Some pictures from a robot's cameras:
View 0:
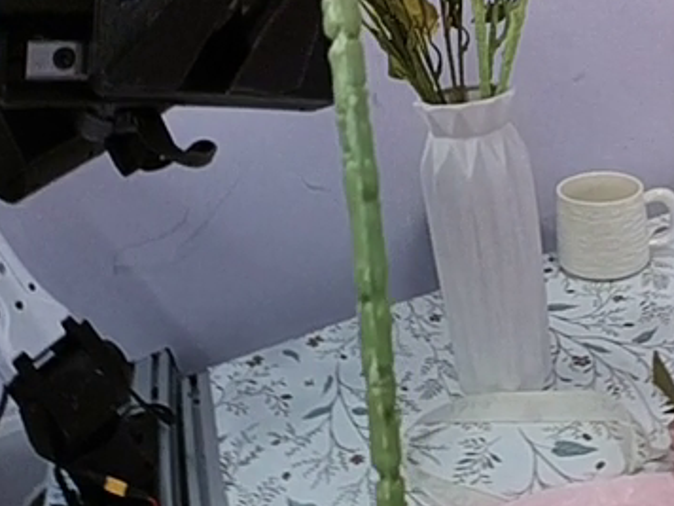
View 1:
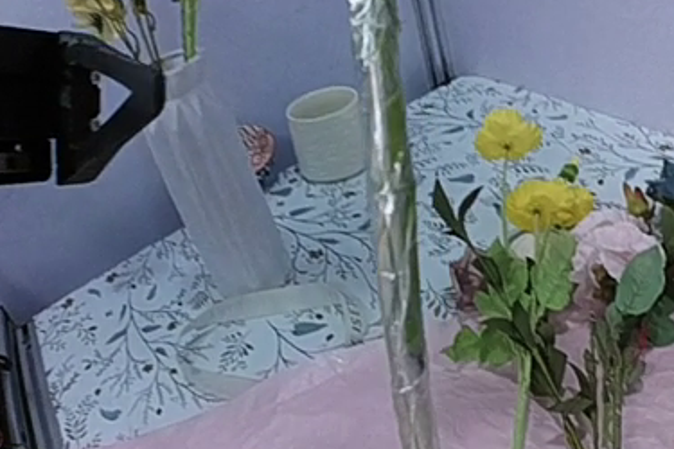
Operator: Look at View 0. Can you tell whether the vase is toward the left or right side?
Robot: Right
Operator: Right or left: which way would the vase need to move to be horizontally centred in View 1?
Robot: Right
